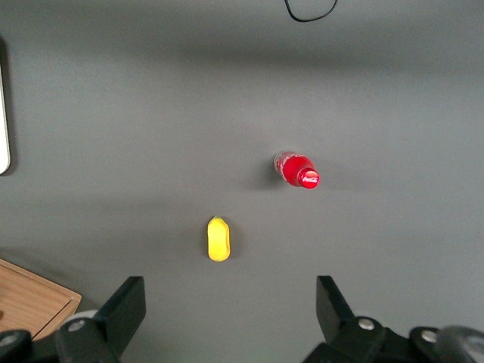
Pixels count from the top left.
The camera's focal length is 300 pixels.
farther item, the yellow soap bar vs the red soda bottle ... the yellow soap bar
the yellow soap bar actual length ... 0.082 m
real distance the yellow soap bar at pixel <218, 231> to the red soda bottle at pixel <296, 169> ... 0.202 m
